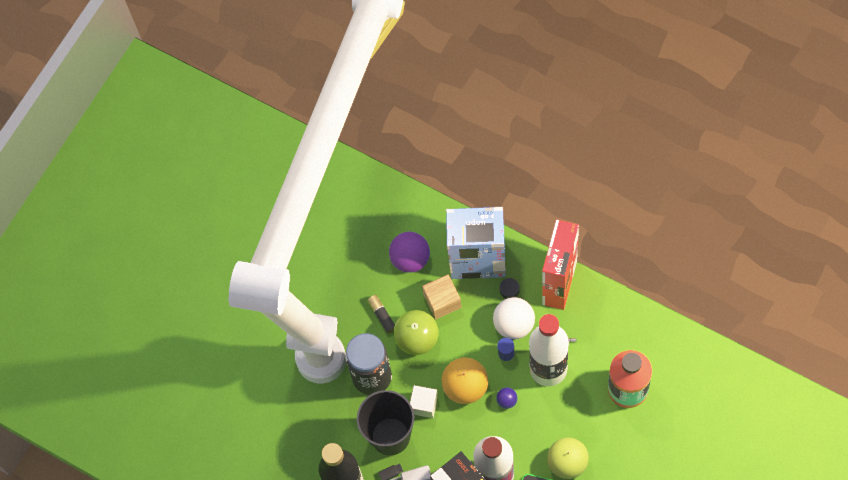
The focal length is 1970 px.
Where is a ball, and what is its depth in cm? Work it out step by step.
Location: (513, 318)
Edges: (499, 304), (528, 332)
Size in the image = sqrt((528 - 499)^2 + (332 - 304)^2) = 40 px
Actual size ≈ 6.3 cm
Distance from the camera = focal length * actual size / size in the image = 1970 * 6.3 / 40 = 310.3 cm
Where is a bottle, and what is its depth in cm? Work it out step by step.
Location: (629, 378)
Edges: (609, 375), (649, 382)
Size in the image = sqrt((649 - 609)^2 + (382 - 375)^2) = 41 px
Actual size ≈ 6.1 cm
Distance from the camera = focal length * actual size / size in the image = 1970 * 6.1 / 41 = 293.1 cm
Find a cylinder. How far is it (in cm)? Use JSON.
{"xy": [506, 349], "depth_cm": 312.9}
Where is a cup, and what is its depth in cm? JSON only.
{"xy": [386, 421], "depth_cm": 313.5}
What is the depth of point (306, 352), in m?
3.08
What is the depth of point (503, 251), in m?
3.10
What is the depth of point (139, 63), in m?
3.39
